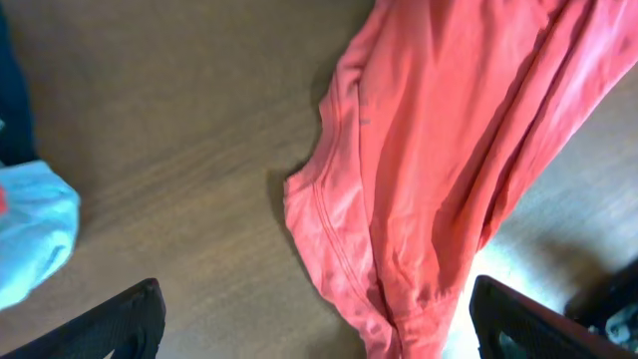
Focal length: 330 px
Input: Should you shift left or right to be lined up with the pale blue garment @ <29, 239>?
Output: left
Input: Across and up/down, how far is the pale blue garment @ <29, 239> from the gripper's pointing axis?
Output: 20.1 cm to the left, then 6.3 cm down
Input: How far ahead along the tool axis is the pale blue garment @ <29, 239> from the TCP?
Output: 11.0 cm
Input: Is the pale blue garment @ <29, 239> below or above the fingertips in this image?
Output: above
